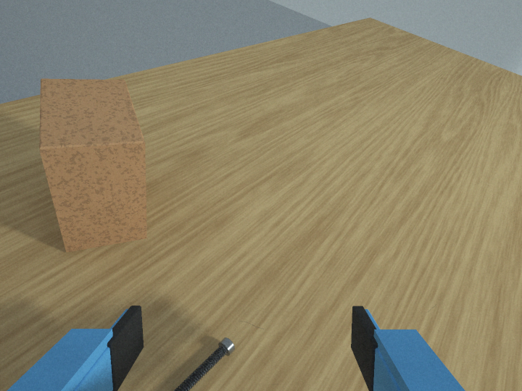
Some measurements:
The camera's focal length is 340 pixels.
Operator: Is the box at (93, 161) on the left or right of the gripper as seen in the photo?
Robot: Left, judging by the image.
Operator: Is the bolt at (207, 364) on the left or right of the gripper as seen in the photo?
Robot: Left, judging by the image.
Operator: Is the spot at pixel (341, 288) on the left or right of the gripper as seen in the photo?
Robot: Right, judging by the image.
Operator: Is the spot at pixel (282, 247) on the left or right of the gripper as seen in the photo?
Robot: Right, judging by the image.
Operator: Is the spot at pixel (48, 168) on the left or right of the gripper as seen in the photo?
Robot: Left, judging by the image.
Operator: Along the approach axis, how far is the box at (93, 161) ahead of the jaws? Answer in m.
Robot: About 0.035 m, forward only.
